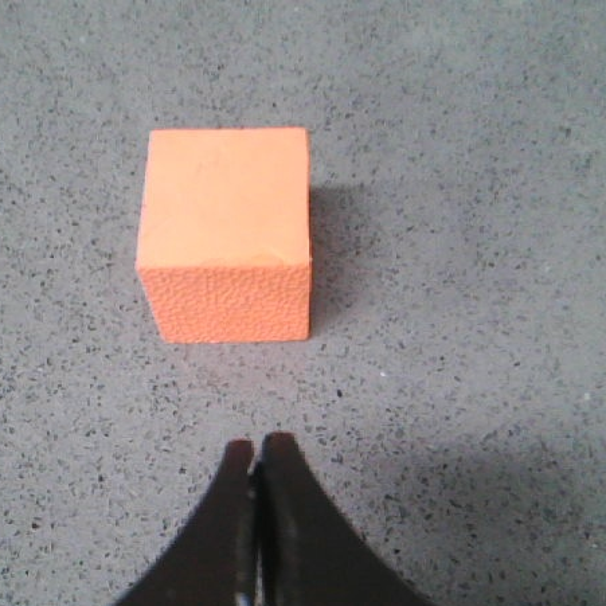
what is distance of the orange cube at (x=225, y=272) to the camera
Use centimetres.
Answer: About 22.8 centimetres.
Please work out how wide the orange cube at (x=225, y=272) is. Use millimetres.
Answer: About 59 millimetres.
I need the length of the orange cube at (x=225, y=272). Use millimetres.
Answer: About 85 millimetres.
